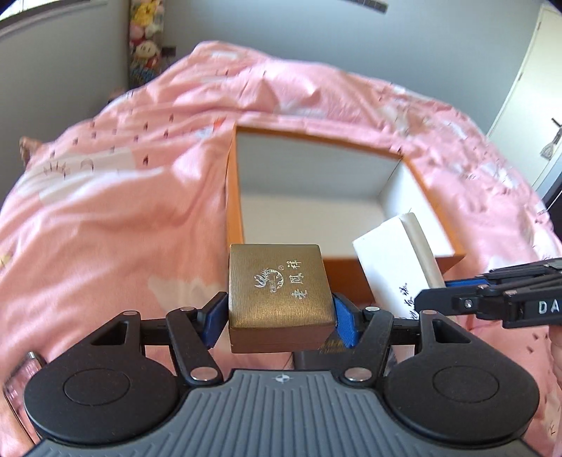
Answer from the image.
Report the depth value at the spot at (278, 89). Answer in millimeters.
612 millimeters

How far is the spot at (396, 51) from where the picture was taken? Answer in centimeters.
153.4 centimeters

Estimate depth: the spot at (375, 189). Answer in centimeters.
48.0 centimeters

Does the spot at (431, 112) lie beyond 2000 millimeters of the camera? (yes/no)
no

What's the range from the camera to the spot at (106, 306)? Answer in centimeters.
18.0 centimeters

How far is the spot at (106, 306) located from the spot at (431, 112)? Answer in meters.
1.431 meters

